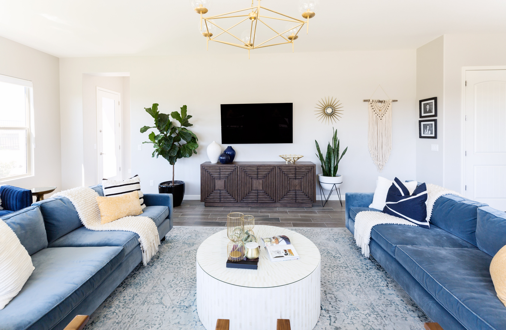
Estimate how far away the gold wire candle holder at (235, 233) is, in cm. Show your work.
Edges: (235, 212), (236, 261)
Physical size ≈ 35.4 cm
Size in the image = √((236 - 235)² + (261 - 212)²) = 49 px
Focal length ≈ 270 px
Distance = focal length · physical size / size in the image = 270 · 35.4 / 49 = 195.1 cm
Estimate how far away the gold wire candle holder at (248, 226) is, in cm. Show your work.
Edges: (250, 215), (250, 234)
Physical size ≈ 14.7 cm
Size in the image = 234 - 215 = 19 px
Distance = focal length · physical size / size in the image = 270 · 14.7 / 19 = 208.9 cm
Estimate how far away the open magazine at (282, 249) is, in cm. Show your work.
Edges: (260, 237), (299, 258)
Physical size ≈ 32.5 cm
Size in the image = √((299 - 260)² + (258 - 237)²) = 44 px
Distance = focal length · physical size / size in the image = 270 · 32.5 / 44 = 199.4 cm
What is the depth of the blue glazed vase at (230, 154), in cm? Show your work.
Edges: (226, 148), (233, 161)
Physical size ≈ 26.4 cm
Size in the image = √((233 - 226)² + (161 - 148)²) = 15 px
Distance = focal length · physical size / size in the image = 270 · 26.4 / 15 = 475.2 cm
